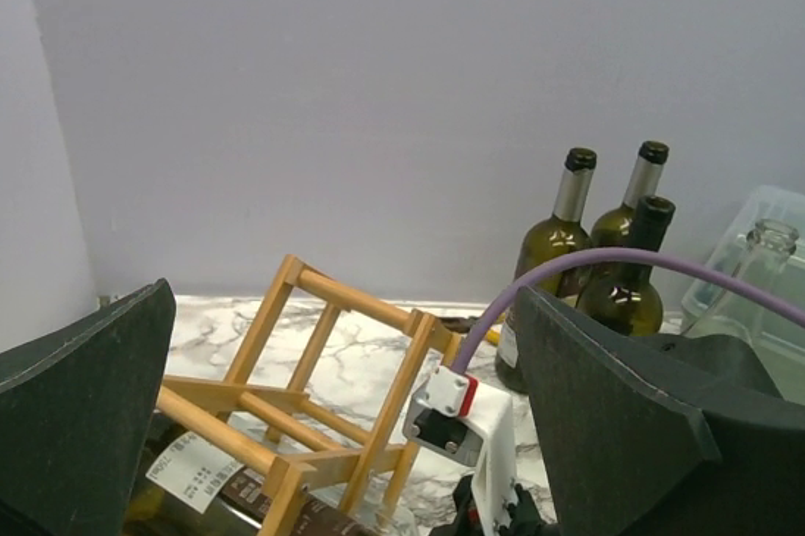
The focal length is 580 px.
my fingertips and the wine bottle located at <199, 505>: how far apart?
24.7 cm.
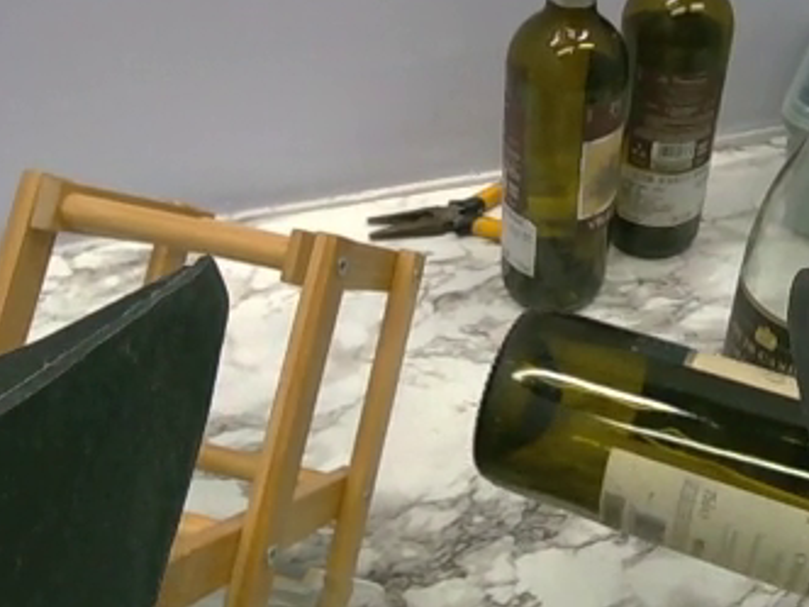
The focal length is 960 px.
my fingertips and the wine bottle located at <673, 444>: how far apart?
21.5 cm.
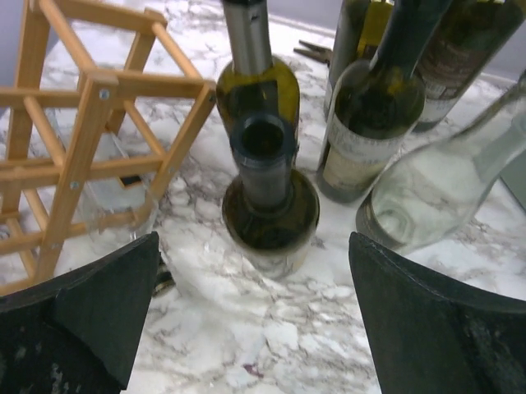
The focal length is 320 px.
my fingertips and the wine bottle located at <379, 98>: how far apart?
16.2 cm.
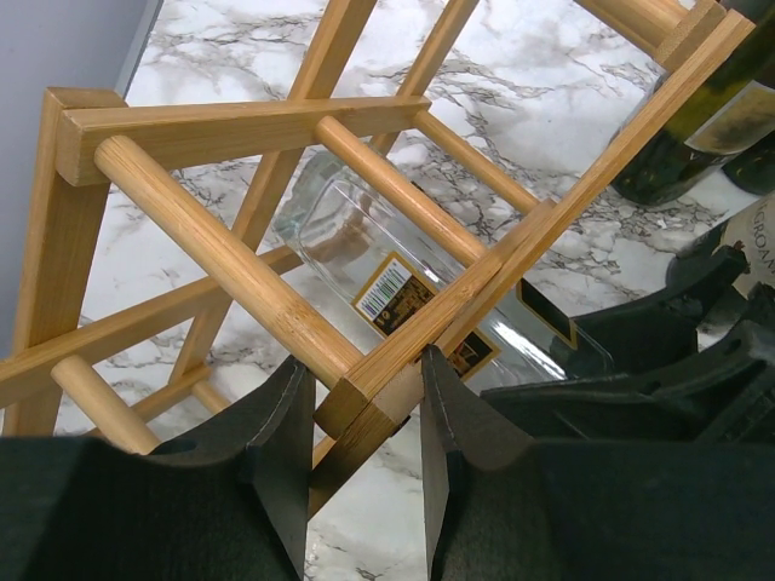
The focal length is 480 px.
my fingertips and the dark green wine bottle located at <752, 170>: how far apart?
38.8 cm.
